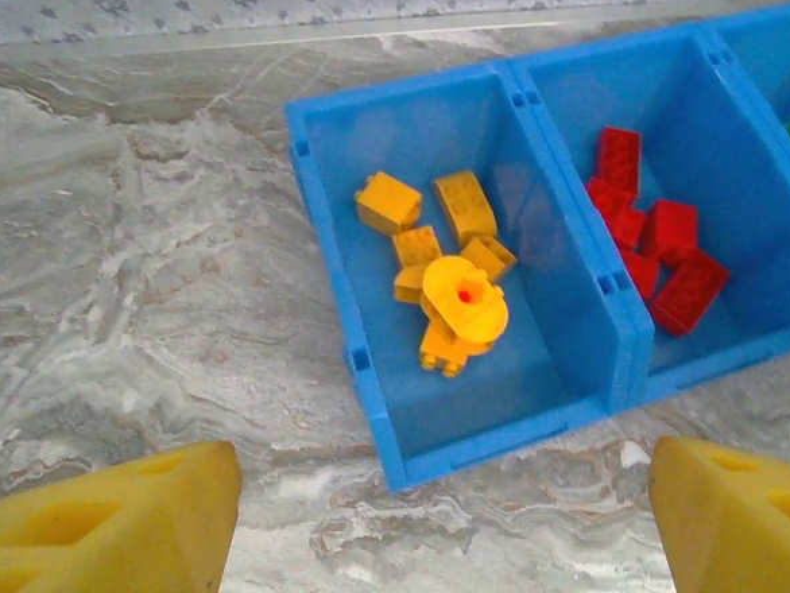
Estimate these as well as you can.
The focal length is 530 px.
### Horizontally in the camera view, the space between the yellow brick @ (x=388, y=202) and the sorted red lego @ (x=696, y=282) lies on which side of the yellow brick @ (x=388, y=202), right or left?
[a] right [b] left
a

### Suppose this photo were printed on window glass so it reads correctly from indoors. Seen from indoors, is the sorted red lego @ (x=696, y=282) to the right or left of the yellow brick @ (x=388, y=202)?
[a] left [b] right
b

